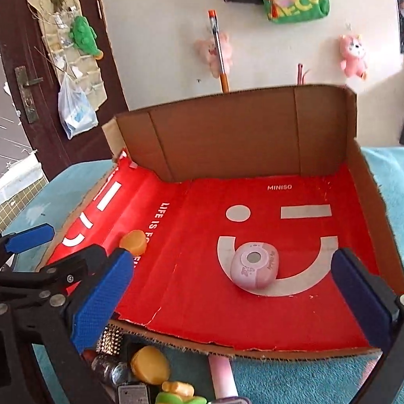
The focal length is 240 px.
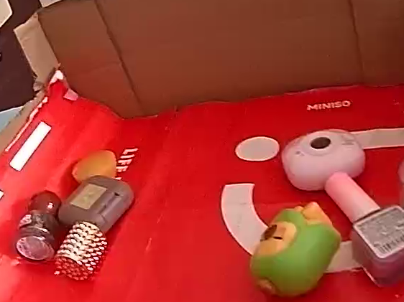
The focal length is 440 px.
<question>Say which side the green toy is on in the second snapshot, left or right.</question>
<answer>Right</answer>
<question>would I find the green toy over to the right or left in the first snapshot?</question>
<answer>Left</answer>
